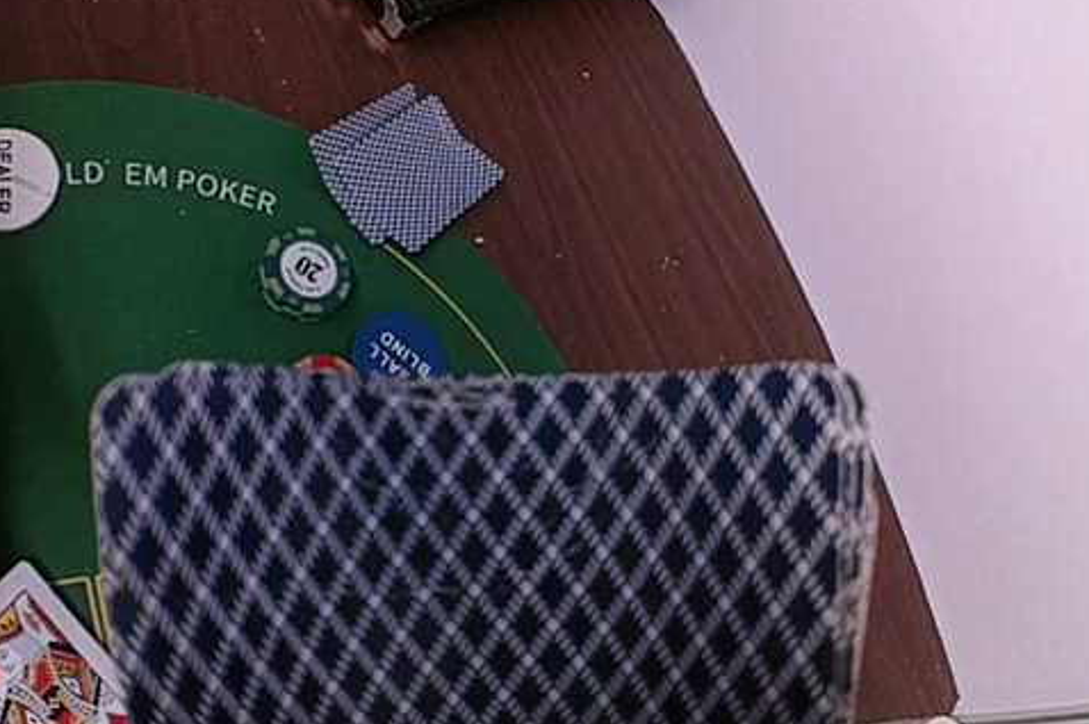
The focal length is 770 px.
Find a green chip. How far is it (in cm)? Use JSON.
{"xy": [306, 274], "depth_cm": 32.4}
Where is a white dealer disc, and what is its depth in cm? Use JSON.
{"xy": [5, 176], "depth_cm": 26.5}
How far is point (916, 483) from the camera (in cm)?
56.6
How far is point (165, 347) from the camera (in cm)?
29.0
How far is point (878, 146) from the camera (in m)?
0.519
